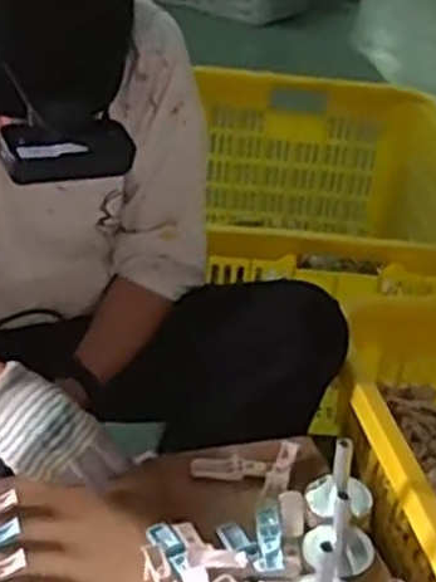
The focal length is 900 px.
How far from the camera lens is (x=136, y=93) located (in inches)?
36.86

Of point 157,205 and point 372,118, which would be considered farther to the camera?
point 372,118

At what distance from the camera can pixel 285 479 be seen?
864 mm

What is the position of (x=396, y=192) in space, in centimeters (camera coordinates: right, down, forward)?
(38.7, -21.1, 196.7)

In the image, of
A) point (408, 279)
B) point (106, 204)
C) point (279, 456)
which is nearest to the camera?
point (279, 456)

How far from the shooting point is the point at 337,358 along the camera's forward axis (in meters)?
0.97

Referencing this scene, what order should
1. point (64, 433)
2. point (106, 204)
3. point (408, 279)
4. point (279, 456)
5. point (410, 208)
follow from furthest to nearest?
1. point (410, 208)
2. point (408, 279)
3. point (106, 204)
4. point (279, 456)
5. point (64, 433)

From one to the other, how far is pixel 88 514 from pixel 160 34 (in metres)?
0.47

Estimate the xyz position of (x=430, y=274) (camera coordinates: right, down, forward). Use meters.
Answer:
(0.298, -0.022, 1.265)

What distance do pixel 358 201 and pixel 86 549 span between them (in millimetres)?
1391

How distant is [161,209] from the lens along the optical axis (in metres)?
1.02

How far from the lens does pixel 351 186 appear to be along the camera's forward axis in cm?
203.0

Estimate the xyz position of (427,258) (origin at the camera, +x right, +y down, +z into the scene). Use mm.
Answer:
(294, -45, 1262)

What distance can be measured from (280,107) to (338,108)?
12.5cm

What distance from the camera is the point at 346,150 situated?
2006mm

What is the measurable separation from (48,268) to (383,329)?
17.01 inches

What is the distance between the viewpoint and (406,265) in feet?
4.17

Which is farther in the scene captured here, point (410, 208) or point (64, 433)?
point (410, 208)

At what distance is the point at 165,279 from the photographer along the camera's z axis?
103.5cm

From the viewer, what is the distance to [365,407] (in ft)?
2.97

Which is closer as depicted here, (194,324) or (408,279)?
(194,324)

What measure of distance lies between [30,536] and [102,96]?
0.38 metres

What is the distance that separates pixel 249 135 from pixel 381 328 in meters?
0.97
